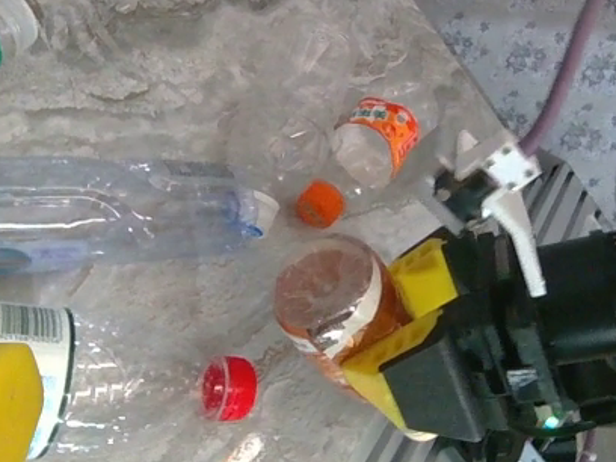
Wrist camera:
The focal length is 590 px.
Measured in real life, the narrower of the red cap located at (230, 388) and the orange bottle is the red cap.
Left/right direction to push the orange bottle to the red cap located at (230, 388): left.
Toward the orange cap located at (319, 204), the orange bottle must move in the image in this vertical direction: up.
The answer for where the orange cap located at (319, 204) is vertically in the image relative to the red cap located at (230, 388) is up.
